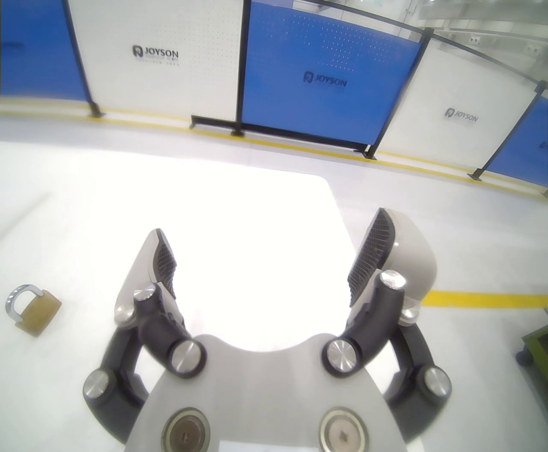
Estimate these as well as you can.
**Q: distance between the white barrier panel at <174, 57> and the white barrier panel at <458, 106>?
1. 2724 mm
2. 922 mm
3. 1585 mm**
1.

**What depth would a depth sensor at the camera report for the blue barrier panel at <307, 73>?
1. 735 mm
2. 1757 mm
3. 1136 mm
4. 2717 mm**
2.

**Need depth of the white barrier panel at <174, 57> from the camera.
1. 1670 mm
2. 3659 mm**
1.

